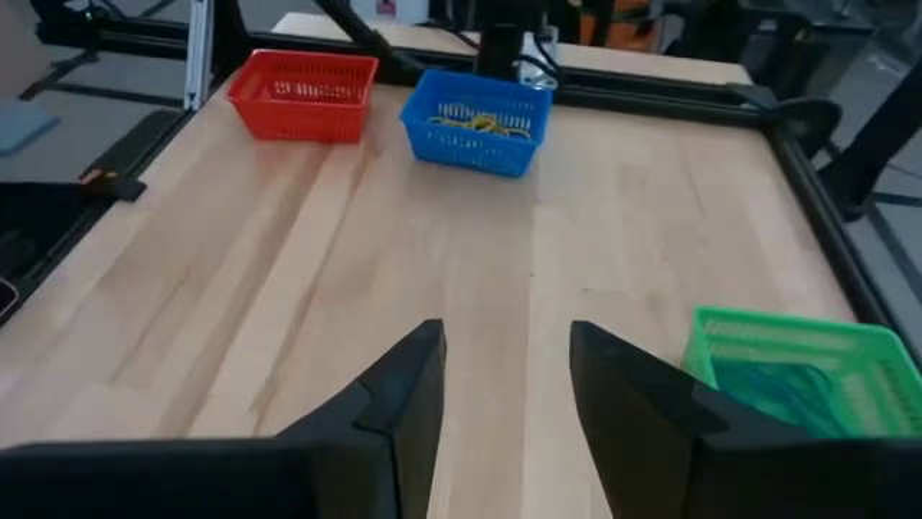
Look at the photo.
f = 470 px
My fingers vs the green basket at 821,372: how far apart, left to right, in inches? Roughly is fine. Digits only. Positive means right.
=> 11
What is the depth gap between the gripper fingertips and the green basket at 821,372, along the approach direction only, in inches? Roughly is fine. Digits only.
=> 9
